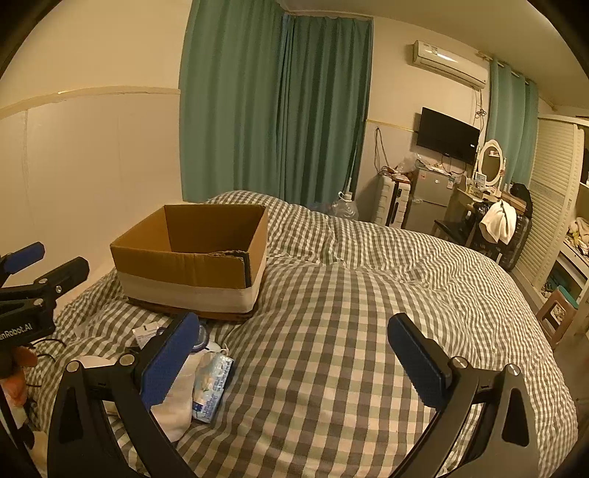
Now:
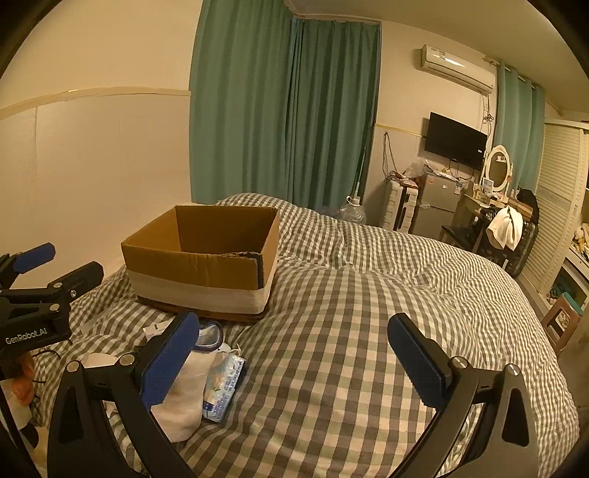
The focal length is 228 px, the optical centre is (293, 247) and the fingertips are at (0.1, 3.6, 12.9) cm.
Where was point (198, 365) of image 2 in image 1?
[185, 367]
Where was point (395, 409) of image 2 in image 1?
[385, 408]
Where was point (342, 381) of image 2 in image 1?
[330, 381]
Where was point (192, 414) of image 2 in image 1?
[182, 415]
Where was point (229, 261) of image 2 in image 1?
[216, 261]
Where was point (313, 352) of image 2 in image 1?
[301, 351]
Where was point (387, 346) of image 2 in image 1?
[376, 345]
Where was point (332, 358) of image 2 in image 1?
[320, 358]
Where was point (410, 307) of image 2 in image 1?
[400, 304]
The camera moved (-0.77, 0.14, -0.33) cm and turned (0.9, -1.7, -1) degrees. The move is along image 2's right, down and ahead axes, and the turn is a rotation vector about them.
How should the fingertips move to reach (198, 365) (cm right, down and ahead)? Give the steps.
In image 1: (185, 367)
Lens distortion: too large to triangulate
Estimated depth ≈ 14.7 cm
Right of the camera ≈ -7.3 cm
Down from the camera ≈ 9.1 cm
From the fingertips = (right, down, depth) - fingertips = (-7.3, 9.1, 14.7) - (0.1, 3.6, 12.9) = (-7.4, 5.5, 1.8) cm
Would closing now pinch that exact spot? no
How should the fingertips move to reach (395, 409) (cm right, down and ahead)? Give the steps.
In image 1: (385, 408)
Lens distortion: too large to triangulate
Estimated depth ≈ 13.2 cm
Right of the camera ≈ 8.1 cm
Down from the camera ≈ 12.8 cm
From the fingertips = (right, down, depth) - fingertips = (8.1, 12.8, 13.2) - (0.1, 3.6, 12.9) = (8.0, 9.2, 0.3) cm
Would closing now pinch that exact spot? no
